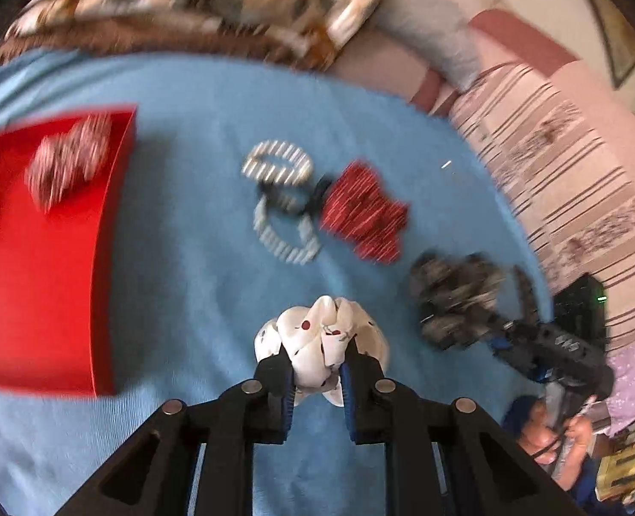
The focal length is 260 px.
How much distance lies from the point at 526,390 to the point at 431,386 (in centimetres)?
22.7

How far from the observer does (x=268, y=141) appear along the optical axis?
26.7 cm

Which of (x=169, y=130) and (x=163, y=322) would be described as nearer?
(x=163, y=322)

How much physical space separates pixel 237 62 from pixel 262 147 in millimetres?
262

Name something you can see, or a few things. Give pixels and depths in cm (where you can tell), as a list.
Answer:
- pearl bracelet [276, 166]
- smaller bead bracelet [286, 237]
- floral blanket [185, 19]
- red-white striped scrunchie [67, 163]
- red dotted scrunchie [364, 211]: 22.0 cm
- blue bedsheet [193, 280]: 16.4 cm

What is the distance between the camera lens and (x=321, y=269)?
214 millimetres

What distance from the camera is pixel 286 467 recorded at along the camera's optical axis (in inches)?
4.82

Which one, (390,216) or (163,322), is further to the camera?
(390,216)

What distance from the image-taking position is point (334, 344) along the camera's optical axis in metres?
0.096

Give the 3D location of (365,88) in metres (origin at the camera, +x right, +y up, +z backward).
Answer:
(0.109, 0.396, -0.512)

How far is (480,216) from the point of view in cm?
41.2

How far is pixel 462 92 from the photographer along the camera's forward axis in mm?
539

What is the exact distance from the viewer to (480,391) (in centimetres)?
21.9

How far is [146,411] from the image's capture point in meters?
0.107

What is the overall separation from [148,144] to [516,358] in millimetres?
438

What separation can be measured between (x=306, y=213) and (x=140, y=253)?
145mm

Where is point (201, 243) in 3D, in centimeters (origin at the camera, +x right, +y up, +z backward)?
(-8.5, 1.1, -18.1)

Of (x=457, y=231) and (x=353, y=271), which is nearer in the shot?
(x=353, y=271)
